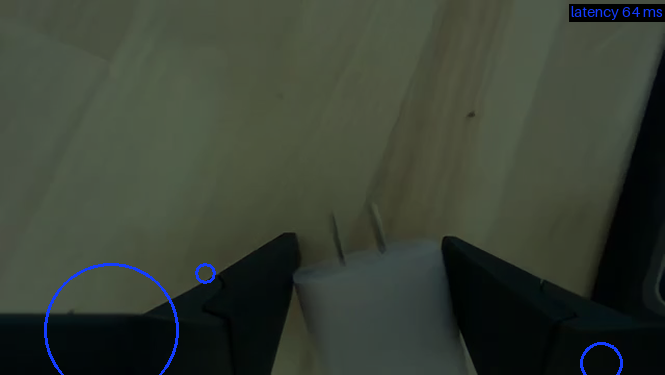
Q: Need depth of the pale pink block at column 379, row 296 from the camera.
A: 84 mm
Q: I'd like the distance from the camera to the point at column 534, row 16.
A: 133 mm
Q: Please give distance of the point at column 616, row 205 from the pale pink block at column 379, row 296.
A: 113 mm
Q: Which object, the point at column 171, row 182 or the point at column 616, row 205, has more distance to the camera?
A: The point at column 616, row 205
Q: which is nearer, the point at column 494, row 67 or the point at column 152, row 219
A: The point at column 152, row 219
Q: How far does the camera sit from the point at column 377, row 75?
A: 122 mm
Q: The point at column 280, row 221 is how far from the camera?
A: 114 mm
